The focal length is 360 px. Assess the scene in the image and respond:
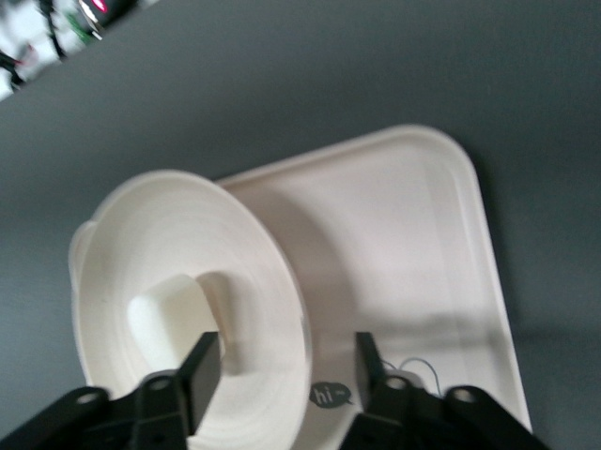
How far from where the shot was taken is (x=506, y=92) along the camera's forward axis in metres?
0.183

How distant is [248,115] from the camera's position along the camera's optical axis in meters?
0.243

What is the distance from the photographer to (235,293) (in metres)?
0.246

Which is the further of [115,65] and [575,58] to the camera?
[115,65]

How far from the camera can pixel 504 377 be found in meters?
0.184

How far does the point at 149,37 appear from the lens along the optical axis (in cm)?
27.5

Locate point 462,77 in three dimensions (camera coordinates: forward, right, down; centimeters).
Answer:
(19.1, 8.5, -7.9)

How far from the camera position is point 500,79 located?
0.605 ft

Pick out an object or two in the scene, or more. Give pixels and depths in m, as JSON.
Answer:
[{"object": "tray", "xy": [405, 244], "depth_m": 0.203}, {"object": "bun", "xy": [174, 313], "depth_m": 0.217}]

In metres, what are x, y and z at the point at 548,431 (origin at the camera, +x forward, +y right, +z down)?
(0.179, 0.122, 0.102)

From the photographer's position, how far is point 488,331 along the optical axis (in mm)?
187

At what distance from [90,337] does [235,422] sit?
131 mm

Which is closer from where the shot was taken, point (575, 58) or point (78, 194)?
point (575, 58)

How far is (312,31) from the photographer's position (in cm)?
22.4

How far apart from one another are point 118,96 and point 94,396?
25.3 centimetres

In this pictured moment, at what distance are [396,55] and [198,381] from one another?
0.631 feet

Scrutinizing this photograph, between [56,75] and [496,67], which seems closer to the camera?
[496,67]

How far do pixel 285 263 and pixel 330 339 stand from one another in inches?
2.12
